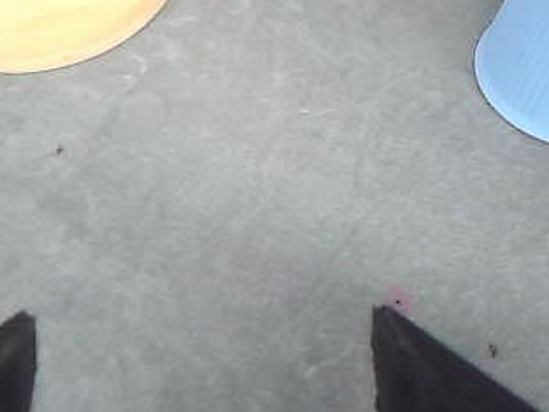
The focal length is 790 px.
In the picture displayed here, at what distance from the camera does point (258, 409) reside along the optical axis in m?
0.294

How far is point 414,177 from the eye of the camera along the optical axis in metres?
0.342

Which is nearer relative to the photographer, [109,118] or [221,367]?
[221,367]

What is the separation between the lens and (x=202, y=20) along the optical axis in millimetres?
384

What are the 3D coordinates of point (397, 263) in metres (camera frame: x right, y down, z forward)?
(0.048, 0.023, 0.323)

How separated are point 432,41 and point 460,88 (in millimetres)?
30

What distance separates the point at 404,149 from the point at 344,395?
111 mm

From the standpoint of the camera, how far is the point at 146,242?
1.065ft

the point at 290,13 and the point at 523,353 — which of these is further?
the point at 290,13

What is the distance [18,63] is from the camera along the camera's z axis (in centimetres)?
36.0

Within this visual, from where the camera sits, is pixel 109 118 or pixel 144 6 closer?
pixel 109 118

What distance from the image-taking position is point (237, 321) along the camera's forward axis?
1.014 ft

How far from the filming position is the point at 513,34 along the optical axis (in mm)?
337

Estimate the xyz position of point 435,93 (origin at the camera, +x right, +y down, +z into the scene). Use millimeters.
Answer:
(73, -51, 364)

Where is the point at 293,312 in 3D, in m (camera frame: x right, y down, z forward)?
(0.007, 0.041, 0.311)

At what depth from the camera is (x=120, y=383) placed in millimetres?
296

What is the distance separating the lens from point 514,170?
0.345 meters

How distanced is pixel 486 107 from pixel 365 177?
67mm

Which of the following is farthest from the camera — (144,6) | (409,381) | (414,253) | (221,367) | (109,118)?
(144,6)

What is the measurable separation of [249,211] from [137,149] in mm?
58

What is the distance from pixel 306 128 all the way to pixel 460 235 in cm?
7.9

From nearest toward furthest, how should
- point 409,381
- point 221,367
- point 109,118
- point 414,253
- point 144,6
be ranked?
point 409,381 → point 221,367 → point 414,253 → point 109,118 → point 144,6

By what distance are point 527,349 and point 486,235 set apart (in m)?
0.047
